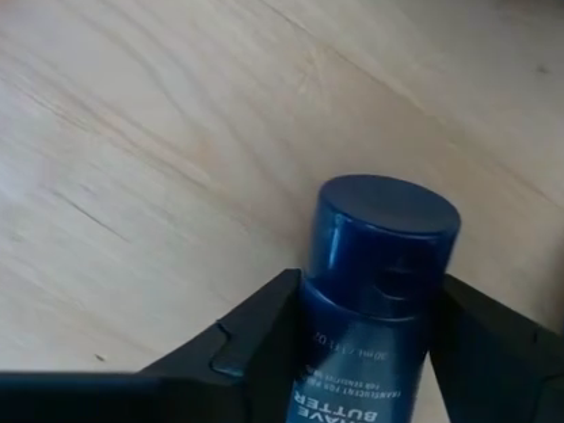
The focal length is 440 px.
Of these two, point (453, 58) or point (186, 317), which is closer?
point (453, 58)

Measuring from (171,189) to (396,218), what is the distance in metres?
0.06

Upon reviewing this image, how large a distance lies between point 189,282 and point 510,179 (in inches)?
3.23

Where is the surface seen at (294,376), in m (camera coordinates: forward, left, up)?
(0.093, -0.003, -0.035)

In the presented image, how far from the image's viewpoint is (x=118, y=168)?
11.0 centimetres

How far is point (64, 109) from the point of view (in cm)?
10.8

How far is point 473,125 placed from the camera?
92 mm

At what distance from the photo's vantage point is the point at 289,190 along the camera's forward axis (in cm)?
10.4

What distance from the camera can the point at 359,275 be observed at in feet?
0.27

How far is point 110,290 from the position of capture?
0.396ft

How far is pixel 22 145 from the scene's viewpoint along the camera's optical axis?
0.371 feet

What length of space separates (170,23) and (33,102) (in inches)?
1.55

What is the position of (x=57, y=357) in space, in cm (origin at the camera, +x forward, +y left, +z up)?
(13.1, 6.4, -4.2)

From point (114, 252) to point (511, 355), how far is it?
0.10 metres

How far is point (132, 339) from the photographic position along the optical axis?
0.408ft

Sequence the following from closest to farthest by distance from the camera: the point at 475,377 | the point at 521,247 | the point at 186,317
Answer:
1. the point at 475,377
2. the point at 521,247
3. the point at 186,317
